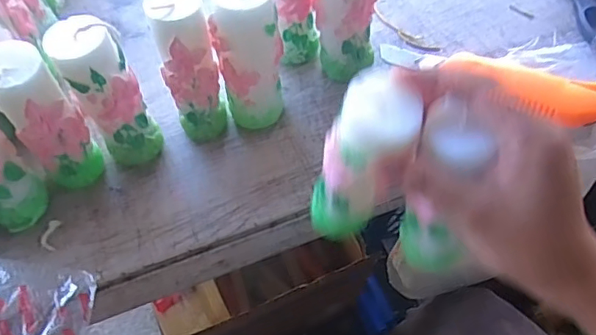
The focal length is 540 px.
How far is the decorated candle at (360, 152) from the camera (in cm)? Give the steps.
Edges: (392, 68), (322, 236)
Actual size ≈ 9.8 cm
Size in the image = sqrt((392 - 322)^2 + (236 - 68)^2) = 182 px
Depth = focal length * actual size / size in the image = 540 * 9.8 / 182 = 29.1 cm
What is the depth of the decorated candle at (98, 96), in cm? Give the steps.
Edges: (64, 19), (154, 159)
Actual size ≈ 11.3 cm
Size in the image = sqrt((154 - 64)^2 + (159 - 19)^2) = 166 px
Depth = focal length * actual size / size in the image = 540 * 11.3 / 166 = 36.8 cm
